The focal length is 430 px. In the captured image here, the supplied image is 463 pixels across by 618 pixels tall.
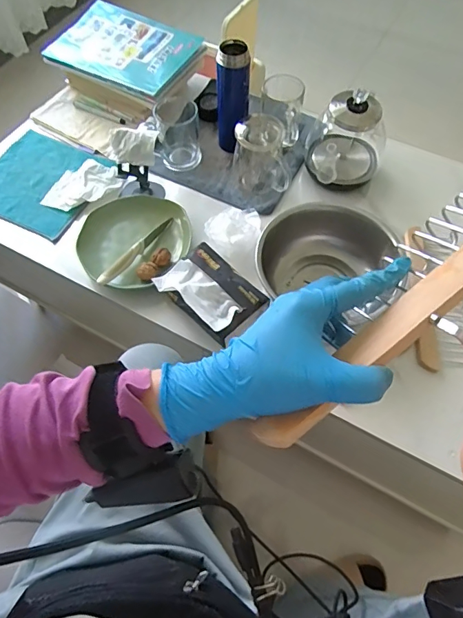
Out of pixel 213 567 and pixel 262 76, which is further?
pixel 262 76

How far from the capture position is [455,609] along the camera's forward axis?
10.12 inches

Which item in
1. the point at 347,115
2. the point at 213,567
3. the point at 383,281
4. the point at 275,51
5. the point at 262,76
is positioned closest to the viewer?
the point at 383,281

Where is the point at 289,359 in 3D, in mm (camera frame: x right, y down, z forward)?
(36, 31, 268)

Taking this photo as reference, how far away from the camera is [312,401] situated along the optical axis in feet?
0.888

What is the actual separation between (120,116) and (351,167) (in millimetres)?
539

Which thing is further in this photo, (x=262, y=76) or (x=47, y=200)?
(x=262, y=76)

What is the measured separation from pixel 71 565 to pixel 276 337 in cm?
36.1

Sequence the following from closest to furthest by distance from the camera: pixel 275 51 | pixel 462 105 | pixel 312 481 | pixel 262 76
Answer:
1. pixel 312 481
2. pixel 262 76
3. pixel 462 105
4. pixel 275 51

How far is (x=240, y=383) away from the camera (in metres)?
0.272

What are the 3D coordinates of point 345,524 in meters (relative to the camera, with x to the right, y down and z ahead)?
(0.248, 0.468, 0.944)

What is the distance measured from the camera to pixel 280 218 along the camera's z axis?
0.720 meters

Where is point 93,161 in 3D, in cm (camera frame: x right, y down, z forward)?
(-28.7, -30.7, 90.2)

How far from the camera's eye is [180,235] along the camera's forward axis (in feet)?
2.545

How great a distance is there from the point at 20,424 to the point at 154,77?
2.922 ft

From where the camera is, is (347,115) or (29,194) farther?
(29,194)

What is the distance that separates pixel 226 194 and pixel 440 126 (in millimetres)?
1483

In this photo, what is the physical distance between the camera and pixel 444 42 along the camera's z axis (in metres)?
1.807

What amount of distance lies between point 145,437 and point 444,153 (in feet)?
6.671

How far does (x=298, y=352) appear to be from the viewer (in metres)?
0.269

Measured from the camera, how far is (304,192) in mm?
899

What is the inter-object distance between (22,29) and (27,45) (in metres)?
0.068

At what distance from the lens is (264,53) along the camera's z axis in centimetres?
210.7
